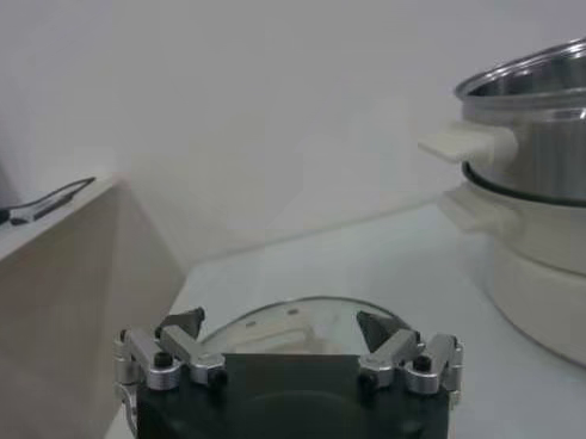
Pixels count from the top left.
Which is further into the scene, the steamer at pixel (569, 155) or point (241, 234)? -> Point (241, 234), it's more distant.
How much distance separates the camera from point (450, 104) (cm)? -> 63.8 cm or so.
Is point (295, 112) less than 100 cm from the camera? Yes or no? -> yes
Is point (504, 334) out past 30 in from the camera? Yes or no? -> no
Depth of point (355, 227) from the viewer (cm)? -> The depth is 68.4 cm.
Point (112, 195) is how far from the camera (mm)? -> That's 701 mm.
